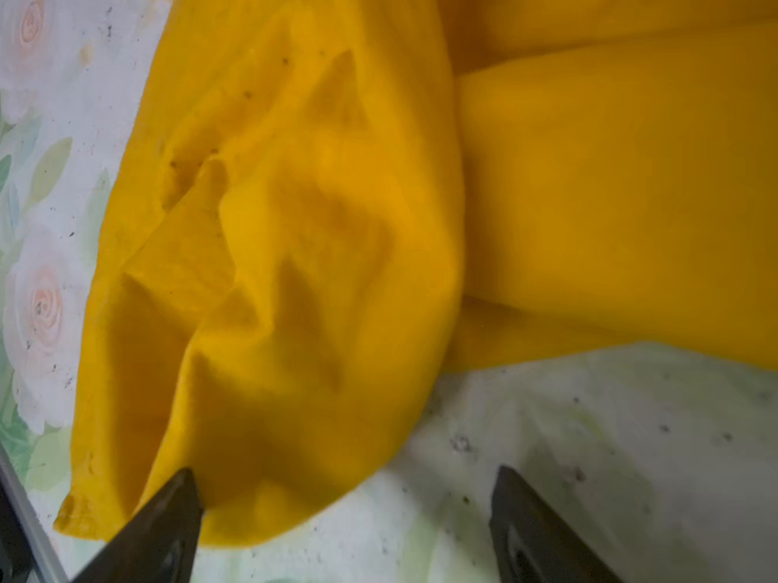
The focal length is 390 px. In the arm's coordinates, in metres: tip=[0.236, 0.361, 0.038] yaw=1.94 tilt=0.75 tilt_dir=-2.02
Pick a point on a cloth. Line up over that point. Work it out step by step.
Cloth: pixel (516, 128)
Going straight down, the gripper lands at: (351, 480)
Gap right in the picture ≈ 0.040 m
Gap up in the picture ≈ 0.078 m
Picture right, in the arm's axes = (cos(yaw), sin(yaw)) = (cos(1.94), sin(1.94)) = (-0.361, 0.933)
Picture up, in the arm's axes = (-sin(yaw), cos(yaw)) = (-0.933, -0.361)
Move = gap right × picture right + gap up × picture up = 0.040 × (-0.361, 0.933) + 0.078 × (-0.933, -0.361) = (-0.087, 0.009) m
Target = tip + move = (0.236, 0.361) + (-0.087, 0.009) = (0.149, 0.370) m
Distance to move = √((-0.087)² + 0.009²) = 0.087 m
Already lined up (within 0.02 m)? 0.087 ≥ 0.02, so no
